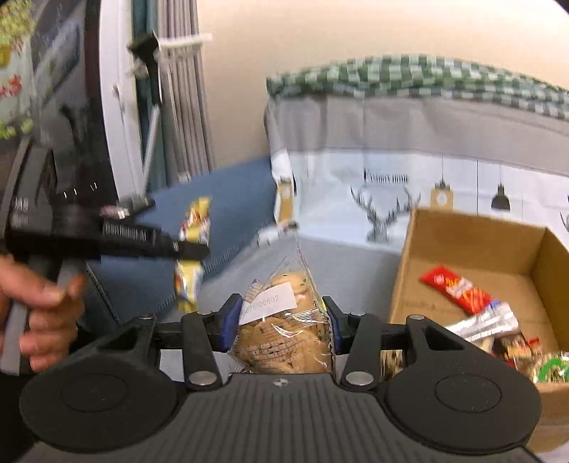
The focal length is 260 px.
- The cookie bag at 284,331 or the point at 191,97, farther from camera?
- the point at 191,97
- Can you tell how far the point at 370,147 is from the camera? A rough figure will do.
- approx. 655 mm
- Work out how far the cardboard box at 473,249 is from the cookie bag at 284,331. A rough figure will do.
- approx. 444 mm
- Can you tell how far the cardboard box at 473,249 is from the camera? A rough figure will do.
- approx. 387 mm
